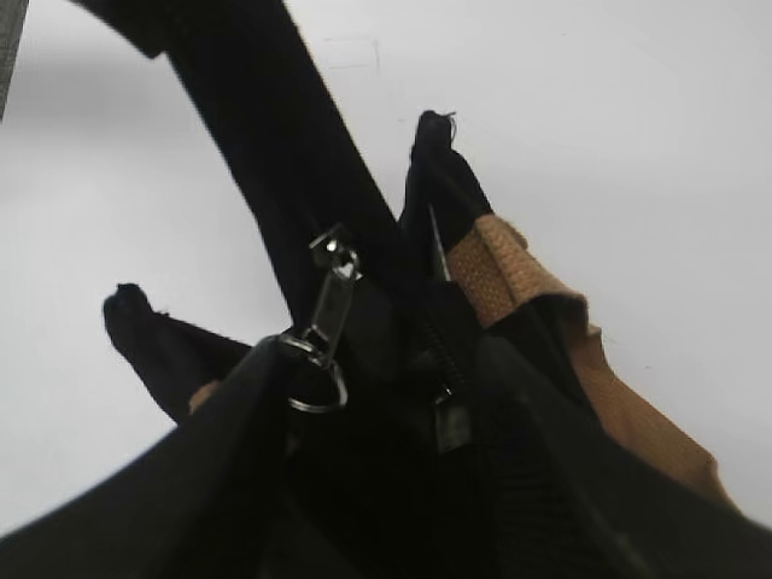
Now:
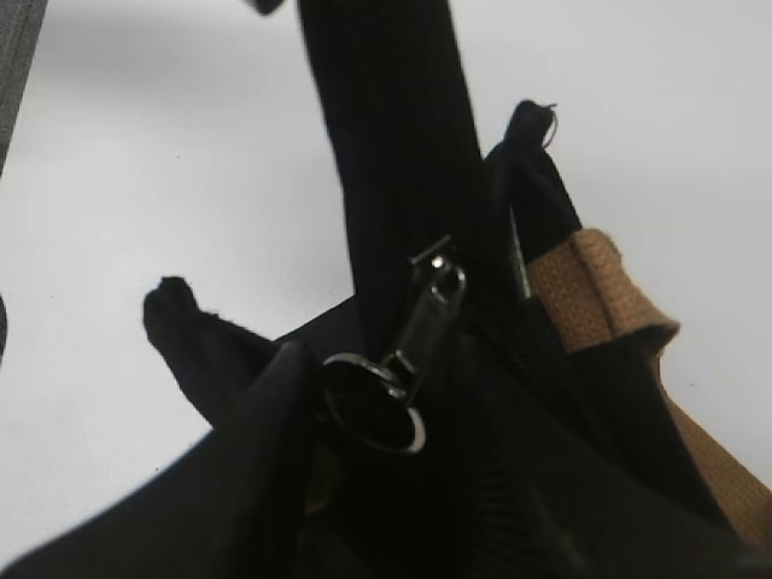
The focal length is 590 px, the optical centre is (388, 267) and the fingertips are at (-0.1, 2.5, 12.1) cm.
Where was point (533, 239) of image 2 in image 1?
[449, 232]
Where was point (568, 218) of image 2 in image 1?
[474, 210]
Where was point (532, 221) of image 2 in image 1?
[445, 215]
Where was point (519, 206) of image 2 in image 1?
[435, 204]
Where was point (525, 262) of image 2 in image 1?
[444, 253]
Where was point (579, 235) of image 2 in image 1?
[479, 222]
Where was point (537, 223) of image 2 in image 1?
[449, 217]
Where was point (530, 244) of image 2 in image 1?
[446, 236]
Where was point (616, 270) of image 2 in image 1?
[513, 250]
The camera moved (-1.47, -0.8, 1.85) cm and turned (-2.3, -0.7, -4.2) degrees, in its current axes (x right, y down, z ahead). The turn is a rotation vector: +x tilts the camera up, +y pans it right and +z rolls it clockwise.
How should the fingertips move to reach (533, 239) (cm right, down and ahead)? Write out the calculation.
Same point in image 1: (449, 232)
Lens distortion: small
Without the rotation = (449, 232) rotated by (2.3, 0.7, 4.2) degrees = (460, 213)
Parallax in x = 460 - 533 = -73 px
Pixels from centre = 460 - 388 = 72 px
Depth = (focal length * move right - pixels from centre * move ahead) / parallax = (590 * (-1.47) - 72 * 1.85) / (-73) = (-867.3 - 133.2) / (-73) = -1000.5 / (-73) = 13.7 cm
Right of the camera = (x - centre x) * depth / focal length = (533 - 388) * 13.7 / 590 = 3.4 cm
Down from the camera = (y - centre y) * depth / focal length = (239 - 267) * 13.7 / 590 = -0.7 cm
From the fingertips = (right, down, depth) - fingertips = (3.4, -0.7, 13.7) - (-0.1, 2.5, 12.1) = (3.5, -3.2, 1.6) cm
Between the fingers? no
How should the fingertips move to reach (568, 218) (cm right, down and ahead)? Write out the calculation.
Same point in image 1: (474, 210)
Lens distortion: small
Without the rotation = (474, 210) rotated by (2.3, 0.7, 4.2) degrees = (487, 193)
Parallax in x = 487 - 568 = -81 px
Pixels from centre = 487 - 388 = 99 px
Depth = (focal length * move right - pixels from centre * move ahead) / parallax = (590 * (-1.47) - 99 * 1.85) / (-81) = (-867.3 - 183.15) / (-81) = -1050.45 / (-81) = 13.0 cm
Right of the camera = (x - centre x) * depth / focal length = (568 - 388) * 13.0 / 590 = 4.0 cm
Down from the camera = (y - centre y) * depth / focal length = (218 - 267) * 13.0 / 590 = -1.1 cm
From the fingertips = (right, down, depth) - fingertips = (4.0, -1.1, 13.0) - (-0.1, 2.5, 12.1) = (4.1, -3.6, 0.9) cm
Between the fingers? no
